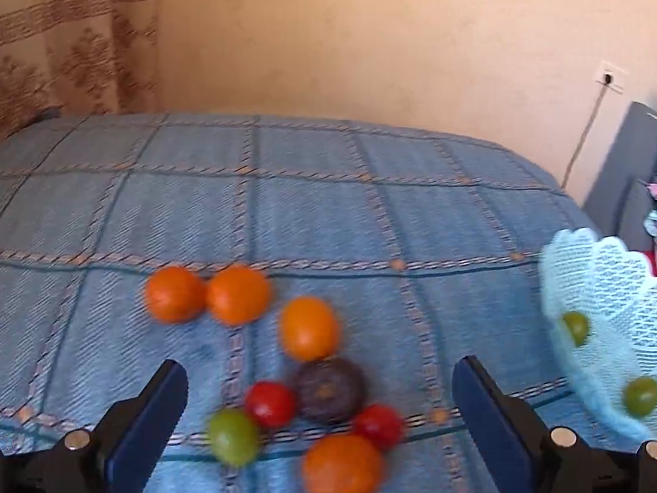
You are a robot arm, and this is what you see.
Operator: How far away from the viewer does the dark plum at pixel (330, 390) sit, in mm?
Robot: Its depth is about 187 mm.
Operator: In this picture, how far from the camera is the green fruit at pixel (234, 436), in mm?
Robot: The green fruit at pixel (234, 436) sits about 160 mm away.
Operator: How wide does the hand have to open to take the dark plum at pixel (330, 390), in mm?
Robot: roughly 38 mm
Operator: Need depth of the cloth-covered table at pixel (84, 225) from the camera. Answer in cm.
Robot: The camera is 26.1 cm from the cloth-covered table at pixel (84, 225).
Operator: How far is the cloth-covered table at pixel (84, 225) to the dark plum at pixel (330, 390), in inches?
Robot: 9.3 in or so.
